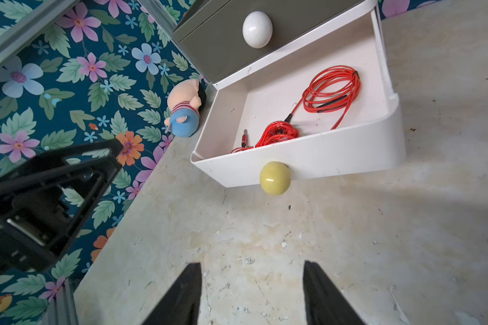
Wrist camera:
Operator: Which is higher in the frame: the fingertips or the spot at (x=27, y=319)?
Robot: the fingertips
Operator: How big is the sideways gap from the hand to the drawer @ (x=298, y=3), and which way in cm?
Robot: 4.4 cm right
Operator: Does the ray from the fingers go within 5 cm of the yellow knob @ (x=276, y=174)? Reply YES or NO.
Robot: YES
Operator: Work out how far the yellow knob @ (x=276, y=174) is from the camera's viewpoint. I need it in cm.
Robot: 17.5 cm
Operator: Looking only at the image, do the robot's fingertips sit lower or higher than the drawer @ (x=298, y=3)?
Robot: lower
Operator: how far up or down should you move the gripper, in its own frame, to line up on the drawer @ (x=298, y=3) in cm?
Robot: 12.0 cm up
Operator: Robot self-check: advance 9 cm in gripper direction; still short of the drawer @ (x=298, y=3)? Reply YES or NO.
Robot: YES
